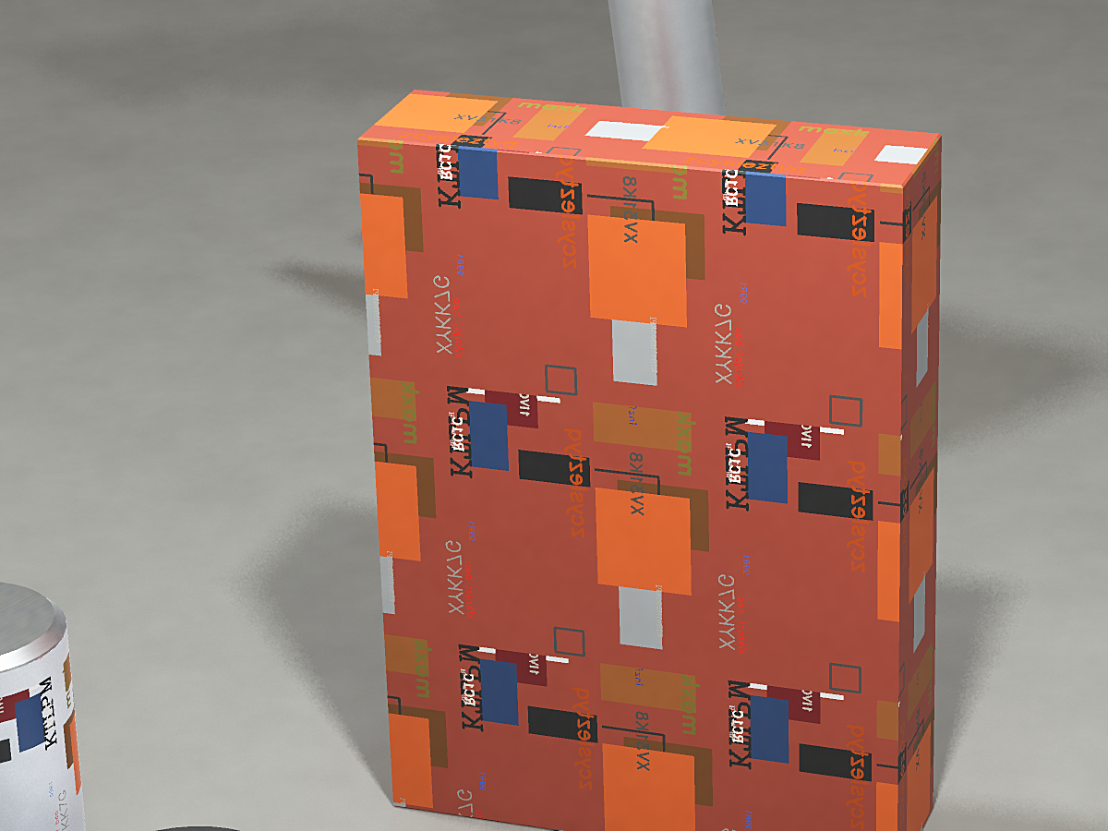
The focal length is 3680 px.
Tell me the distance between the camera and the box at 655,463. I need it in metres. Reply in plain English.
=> Somewhere near 1.33 metres.
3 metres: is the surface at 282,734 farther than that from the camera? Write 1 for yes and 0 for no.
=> 0
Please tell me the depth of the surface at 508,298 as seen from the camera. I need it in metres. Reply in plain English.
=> Roughly 1.33 metres from the viewpoint.
